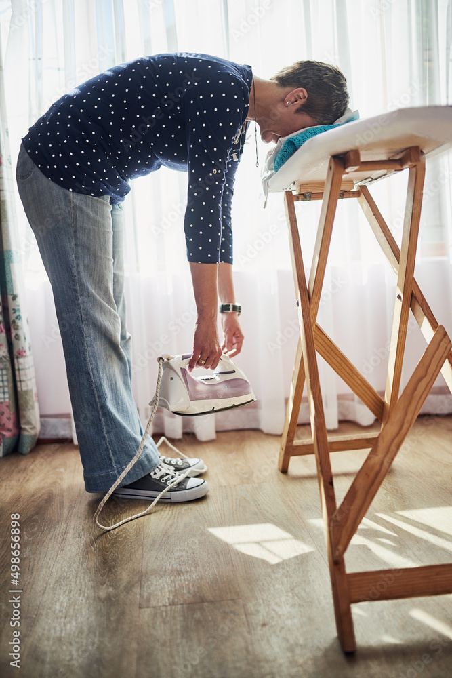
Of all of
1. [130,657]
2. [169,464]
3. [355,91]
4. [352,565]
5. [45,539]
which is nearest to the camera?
[130,657]

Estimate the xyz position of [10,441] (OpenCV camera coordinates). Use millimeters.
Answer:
(-675, 321, 1572)

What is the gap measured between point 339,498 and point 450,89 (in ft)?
4.38

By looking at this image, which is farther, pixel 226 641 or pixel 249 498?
pixel 249 498

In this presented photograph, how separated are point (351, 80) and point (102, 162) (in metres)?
0.96

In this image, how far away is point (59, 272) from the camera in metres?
1.04

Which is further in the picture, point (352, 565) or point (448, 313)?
point (448, 313)

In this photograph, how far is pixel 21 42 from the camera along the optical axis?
1.53 metres

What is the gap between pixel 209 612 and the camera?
2.42ft

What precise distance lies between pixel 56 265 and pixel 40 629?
66 centimetres

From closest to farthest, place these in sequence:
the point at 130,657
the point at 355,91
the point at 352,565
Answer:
the point at 130,657
the point at 352,565
the point at 355,91

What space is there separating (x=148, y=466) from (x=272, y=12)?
1.38 meters

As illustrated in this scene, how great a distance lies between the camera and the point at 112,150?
40.1 inches

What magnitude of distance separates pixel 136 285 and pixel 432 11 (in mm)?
1255

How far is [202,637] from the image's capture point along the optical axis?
686 millimetres

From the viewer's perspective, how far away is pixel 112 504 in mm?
1143

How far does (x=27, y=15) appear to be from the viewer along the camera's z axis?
1.52 m

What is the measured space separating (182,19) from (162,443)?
51.7 inches

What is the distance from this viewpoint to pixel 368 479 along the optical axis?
74 centimetres

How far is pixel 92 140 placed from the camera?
3.26 ft

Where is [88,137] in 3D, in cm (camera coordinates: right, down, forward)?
(-27, -40, 99)

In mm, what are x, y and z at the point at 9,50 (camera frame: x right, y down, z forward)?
(-663, -881, 1535)

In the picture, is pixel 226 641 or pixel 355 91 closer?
pixel 226 641
